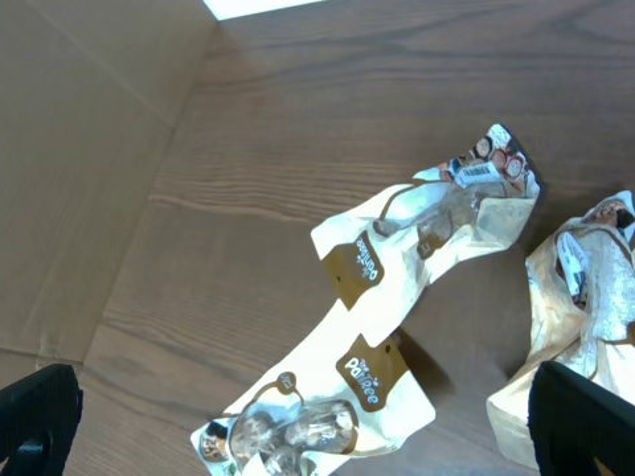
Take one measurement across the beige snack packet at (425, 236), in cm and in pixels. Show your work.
Actual size ≈ 20.9 cm
Edges: (337, 290), (532, 173)
Size in pixels = √((532 - 337)² + (290 - 173)²) = 227 px
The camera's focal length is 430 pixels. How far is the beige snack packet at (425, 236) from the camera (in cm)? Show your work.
Depth = focal length · actual size / size in pixels = 430 · 20.9 / 227 = 39.6 cm
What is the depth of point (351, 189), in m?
0.500
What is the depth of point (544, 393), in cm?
8.0
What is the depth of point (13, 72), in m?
0.498
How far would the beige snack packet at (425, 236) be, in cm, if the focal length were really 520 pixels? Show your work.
Depth = focal length · actual size / size in pixels = 520 · 20.9 / 227 = 47.9 cm
